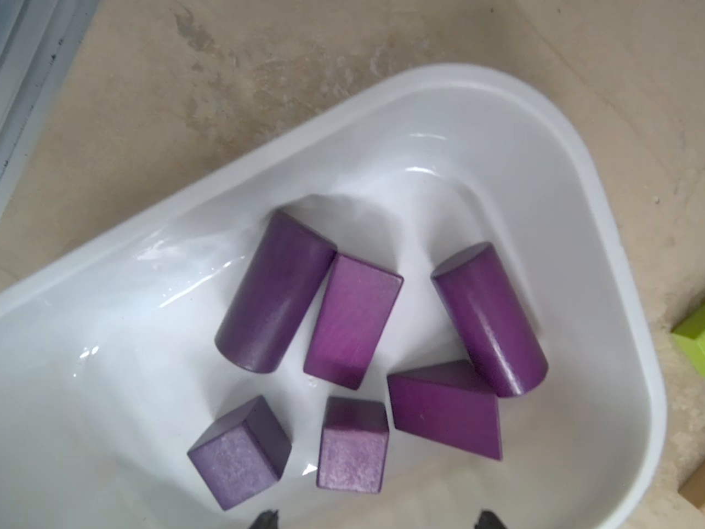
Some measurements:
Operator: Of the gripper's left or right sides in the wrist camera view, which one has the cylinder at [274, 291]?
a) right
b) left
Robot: b) left
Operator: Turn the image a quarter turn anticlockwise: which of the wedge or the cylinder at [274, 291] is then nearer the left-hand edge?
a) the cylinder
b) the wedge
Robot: a) the cylinder
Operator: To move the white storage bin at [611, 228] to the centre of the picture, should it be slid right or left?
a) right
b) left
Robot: b) left
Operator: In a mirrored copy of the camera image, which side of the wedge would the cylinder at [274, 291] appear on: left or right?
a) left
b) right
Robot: b) right
